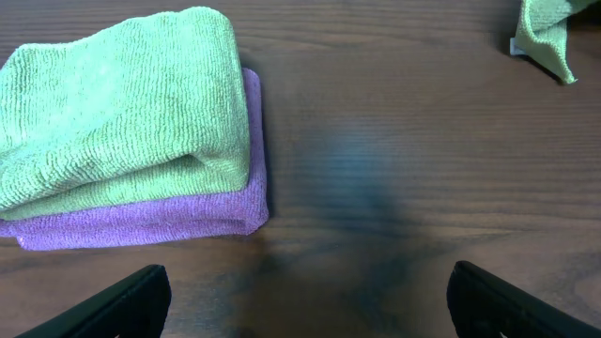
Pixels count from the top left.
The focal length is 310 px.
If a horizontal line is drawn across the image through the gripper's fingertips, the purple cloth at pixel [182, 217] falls above it.
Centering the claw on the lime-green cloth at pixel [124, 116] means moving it 3.0 in left and 1.4 in up.
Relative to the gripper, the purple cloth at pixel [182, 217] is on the left.
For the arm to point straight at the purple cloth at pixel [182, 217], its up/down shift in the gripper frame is 1.0 in down.
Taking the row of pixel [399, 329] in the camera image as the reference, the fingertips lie above it.
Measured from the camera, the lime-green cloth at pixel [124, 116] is 5.2 in away.
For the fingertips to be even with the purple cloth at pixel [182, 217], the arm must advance 2.7 in.
